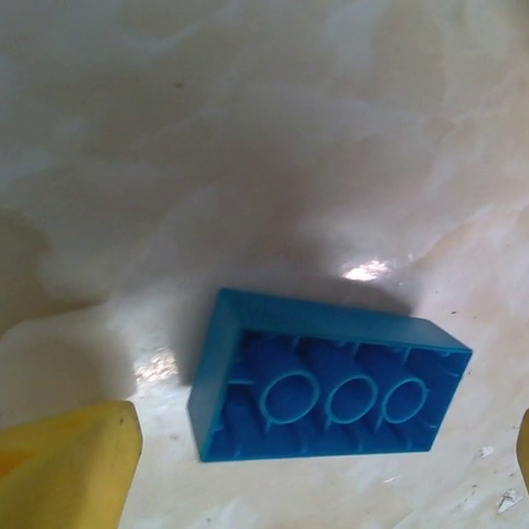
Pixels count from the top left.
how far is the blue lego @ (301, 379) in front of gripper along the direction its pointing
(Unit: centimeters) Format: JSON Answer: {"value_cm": 0.6}
